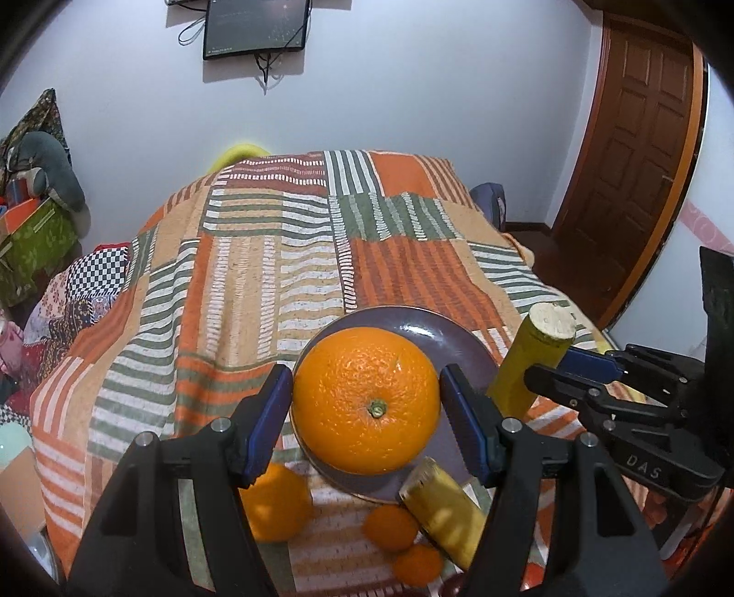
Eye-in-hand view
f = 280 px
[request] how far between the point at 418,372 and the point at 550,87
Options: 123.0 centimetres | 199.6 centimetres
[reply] 199.6 centimetres
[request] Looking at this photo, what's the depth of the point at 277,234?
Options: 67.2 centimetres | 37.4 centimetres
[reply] 37.4 centimetres
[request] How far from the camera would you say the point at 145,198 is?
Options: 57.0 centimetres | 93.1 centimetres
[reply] 93.1 centimetres
